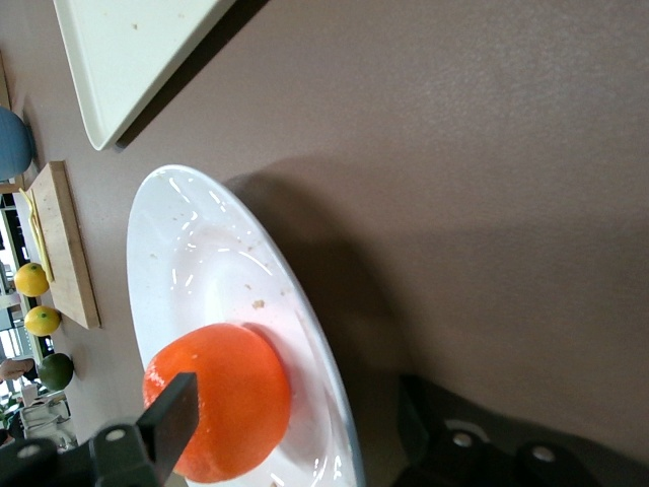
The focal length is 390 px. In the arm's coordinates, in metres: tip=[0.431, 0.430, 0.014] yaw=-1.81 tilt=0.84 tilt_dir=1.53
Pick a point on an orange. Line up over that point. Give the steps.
Orange: pixel (233, 401)
Going straight down, the gripper lands at: (337, 368)
Error right in the image: about -0.023 m
Error up in the image: about -0.010 m
Image right, in the arm's axes = (cos(yaw), sin(yaw)) = (cos(-1.81), sin(-1.81)) = (-0.237, -0.972)
Image up, in the arm's axes = (-sin(yaw), cos(yaw)) = (0.972, -0.237)
Move = error right * image right + error up * image up = -0.023 * (-0.237, -0.972) + (-0.010) * (0.972, -0.237) = (-0.004, 0.025) m
Goal = tip + move = (0.431, 0.430) + (-0.004, 0.025) = (0.427, 0.455) m
Length of the move = sqrt((-0.004)^2 + 0.025^2) = 0.025 m
Lined up already (within 0.02 m)? 0.025 >= 0.02, so no
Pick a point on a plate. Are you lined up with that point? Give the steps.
Plate: pixel (203, 264)
Going straight down, the gripper lands at: (337, 368)
Error right in the image: about -0.104 m
Error up in the image: about 0.028 m
Image right, in the arm's axes = (cos(yaw), sin(yaw)) = (cos(-1.81), sin(-1.81)) = (-0.237, -0.972)
Image up, in the arm's axes = (-sin(yaw), cos(yaw)) = (0.972, -0.237)
Move = error right * image right + error up * image up = -0.104 * (-0.237, -0.972) + 0.028 * (0.972, -0.237) = (0.052, 0.094) m
Goal = tip + move = (0.431, 0.430) + (0.052, 0.094) = (0.483, 0.524) m
Length of the move = sqrt(0.052^2 + 0.094^2) = 0.107 m
Lined up (within 0.02 m)? 0.107 >= 0.02, so no
